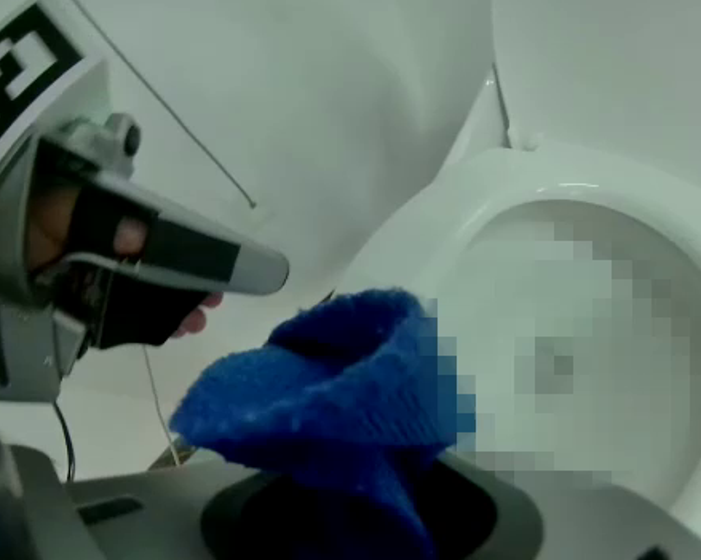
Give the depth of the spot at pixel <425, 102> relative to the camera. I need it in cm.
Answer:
Approximately 64.1 centimetres.
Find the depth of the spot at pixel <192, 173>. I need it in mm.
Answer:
428 millimetres.
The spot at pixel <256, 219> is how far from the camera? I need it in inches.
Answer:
About 21.1 inches.
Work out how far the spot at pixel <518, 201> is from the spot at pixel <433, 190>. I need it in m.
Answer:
Close to 0.088 metres.
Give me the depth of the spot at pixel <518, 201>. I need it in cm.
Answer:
Roughly 20.6 centimetres from the viewpoint.
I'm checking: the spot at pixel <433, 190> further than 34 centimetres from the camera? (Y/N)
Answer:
N.
